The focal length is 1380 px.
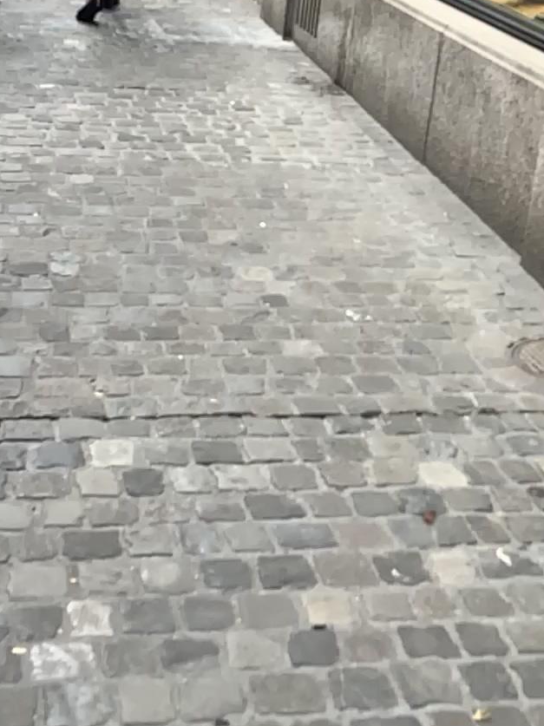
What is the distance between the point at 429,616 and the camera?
2370 mm

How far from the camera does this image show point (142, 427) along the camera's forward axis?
2.91 metres

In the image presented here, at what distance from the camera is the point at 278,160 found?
478cm

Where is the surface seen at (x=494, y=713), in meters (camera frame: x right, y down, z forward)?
(0.34, 0.53, 2.15)

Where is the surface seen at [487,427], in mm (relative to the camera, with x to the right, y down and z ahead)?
(474, 141, 3054)

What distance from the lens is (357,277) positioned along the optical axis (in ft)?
12.6

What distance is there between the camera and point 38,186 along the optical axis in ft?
14.0

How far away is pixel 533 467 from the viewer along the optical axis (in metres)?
2.89

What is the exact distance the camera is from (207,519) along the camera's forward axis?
2604mm

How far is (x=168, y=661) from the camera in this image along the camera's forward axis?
7.22ft

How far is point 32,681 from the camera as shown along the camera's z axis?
83.8 inches

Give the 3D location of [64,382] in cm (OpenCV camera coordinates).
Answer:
(-45, 4, 306)
